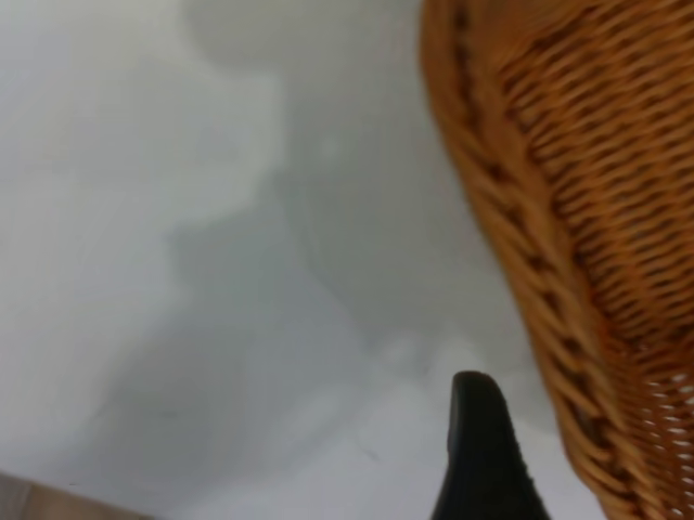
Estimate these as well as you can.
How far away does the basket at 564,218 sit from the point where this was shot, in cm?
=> Along the camera's viewing axis, the basket at 564,218 is 24.1 centimeters out.
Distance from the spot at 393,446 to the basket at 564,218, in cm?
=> Between the basket at 564,218 and the spot at 393,446, the distance is 11.4 centimeters.
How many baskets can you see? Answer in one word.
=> One
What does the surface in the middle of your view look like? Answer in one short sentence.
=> It is a smooth, pale grey-white surface with soft shadows on it.
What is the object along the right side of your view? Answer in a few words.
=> A brown woven wicker basket
